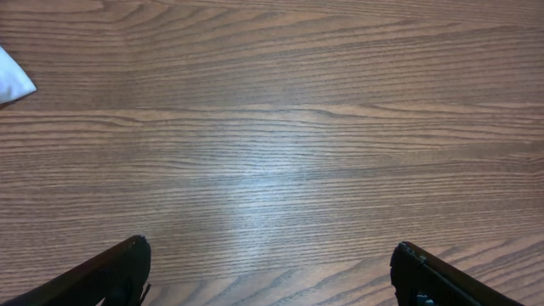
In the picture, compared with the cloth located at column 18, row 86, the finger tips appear lower.
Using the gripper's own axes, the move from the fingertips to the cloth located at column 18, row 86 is 22.2 cm to the left, 2.0 cm up and 16.9 cm forward.
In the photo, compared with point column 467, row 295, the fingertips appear higher.
